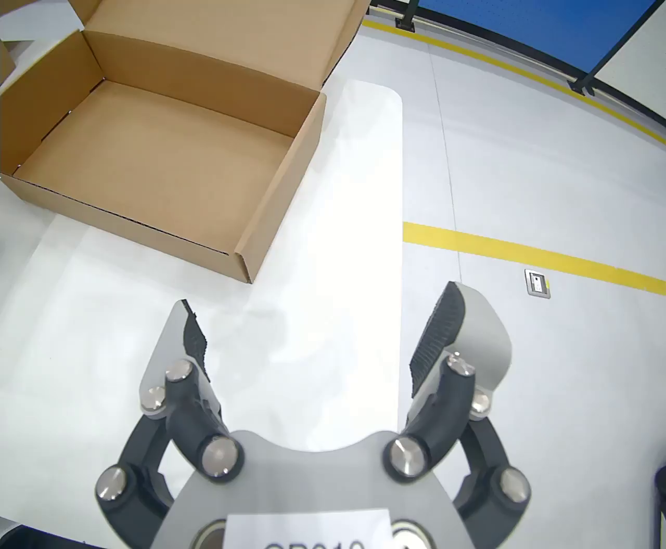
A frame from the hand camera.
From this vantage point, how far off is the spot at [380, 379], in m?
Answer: 0.237
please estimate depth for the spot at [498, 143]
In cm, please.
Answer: 122.2
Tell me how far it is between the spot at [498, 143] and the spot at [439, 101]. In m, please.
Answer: 0.384
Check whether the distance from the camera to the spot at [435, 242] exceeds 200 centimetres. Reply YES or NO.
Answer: NO
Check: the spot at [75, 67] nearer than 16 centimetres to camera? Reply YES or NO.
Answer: NO
